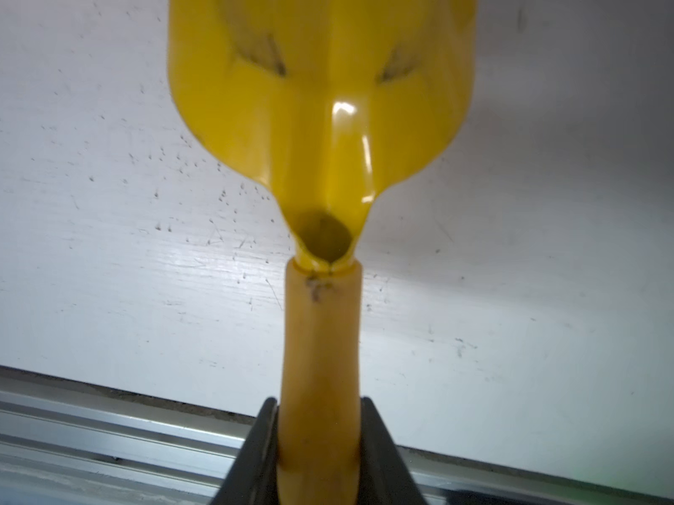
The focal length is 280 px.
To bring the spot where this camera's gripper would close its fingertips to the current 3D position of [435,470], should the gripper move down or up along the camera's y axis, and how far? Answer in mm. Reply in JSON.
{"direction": "down", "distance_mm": 85}

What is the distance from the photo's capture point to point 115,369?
173mm

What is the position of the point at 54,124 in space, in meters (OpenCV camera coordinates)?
(-0.145, -0.061, 0.132)

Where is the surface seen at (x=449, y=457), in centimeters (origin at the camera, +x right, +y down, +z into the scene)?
(7.4, 12.7, 19.6)

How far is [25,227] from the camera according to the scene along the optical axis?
14.6cm

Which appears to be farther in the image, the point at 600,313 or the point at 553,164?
the point at 600,313

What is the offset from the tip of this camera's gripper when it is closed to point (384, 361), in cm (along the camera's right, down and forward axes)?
(3.5, 1.1, 7.7)

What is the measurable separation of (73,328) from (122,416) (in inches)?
2.54

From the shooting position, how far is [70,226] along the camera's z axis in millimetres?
147

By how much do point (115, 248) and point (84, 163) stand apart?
4.5 cm

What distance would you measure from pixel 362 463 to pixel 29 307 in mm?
216

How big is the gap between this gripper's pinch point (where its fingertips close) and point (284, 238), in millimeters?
82

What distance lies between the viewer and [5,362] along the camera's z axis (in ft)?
0.56

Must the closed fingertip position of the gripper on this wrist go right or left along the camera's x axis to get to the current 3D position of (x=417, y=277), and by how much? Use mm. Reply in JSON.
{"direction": "right", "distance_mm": 51}

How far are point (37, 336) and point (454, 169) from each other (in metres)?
0.27

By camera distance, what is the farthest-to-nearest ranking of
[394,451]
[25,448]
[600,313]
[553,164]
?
[25,448]
[600,313]
[553,164]
[394,451]

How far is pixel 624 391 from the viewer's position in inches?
7.08

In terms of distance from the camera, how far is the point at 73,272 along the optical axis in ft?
0.51

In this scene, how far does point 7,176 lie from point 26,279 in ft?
0.19

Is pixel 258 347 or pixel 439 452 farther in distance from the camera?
pixel 439 452

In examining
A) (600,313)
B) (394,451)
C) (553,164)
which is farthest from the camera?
(600,313)

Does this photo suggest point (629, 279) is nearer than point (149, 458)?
Yes

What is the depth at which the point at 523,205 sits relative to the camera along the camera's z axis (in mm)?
149

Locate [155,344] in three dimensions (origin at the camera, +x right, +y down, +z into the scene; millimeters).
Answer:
(-114, 53, 168)

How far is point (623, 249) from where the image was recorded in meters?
0.16

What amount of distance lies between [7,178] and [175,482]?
0.698 feet

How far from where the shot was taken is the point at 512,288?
0.16 m
